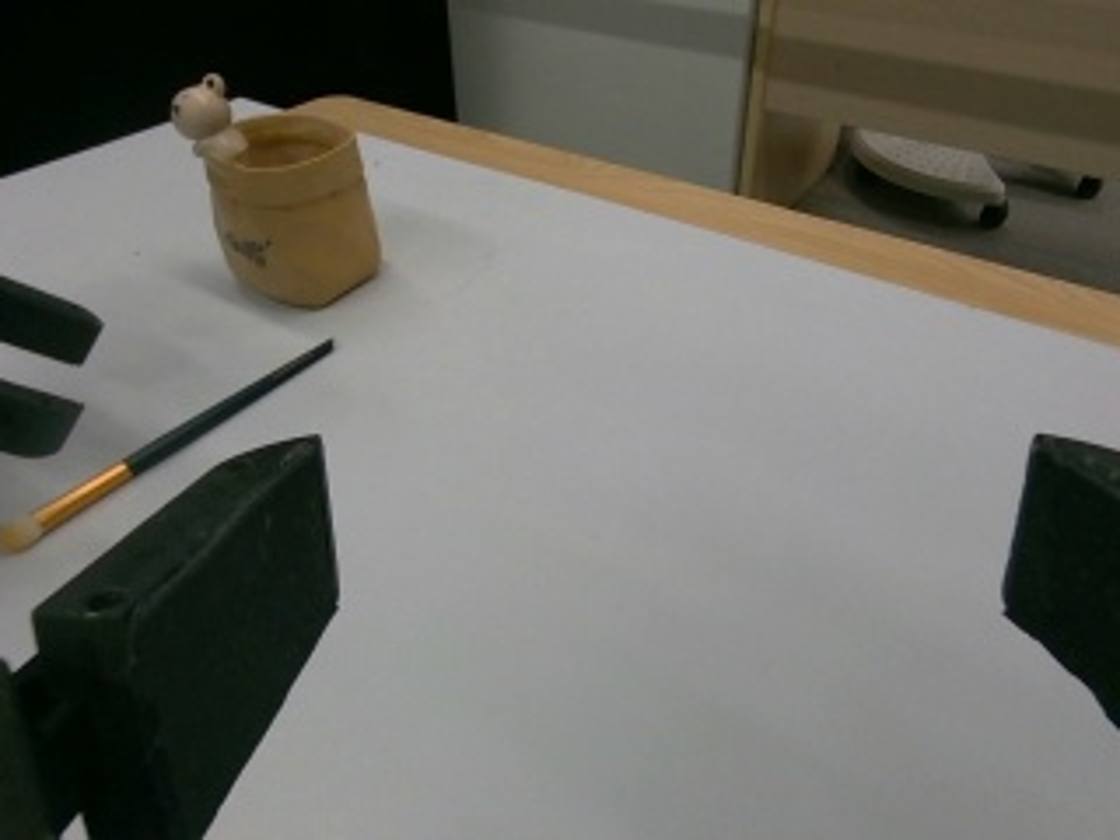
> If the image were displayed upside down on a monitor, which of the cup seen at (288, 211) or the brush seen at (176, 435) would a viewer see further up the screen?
The brush.
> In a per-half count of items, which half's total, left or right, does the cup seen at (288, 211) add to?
Left.
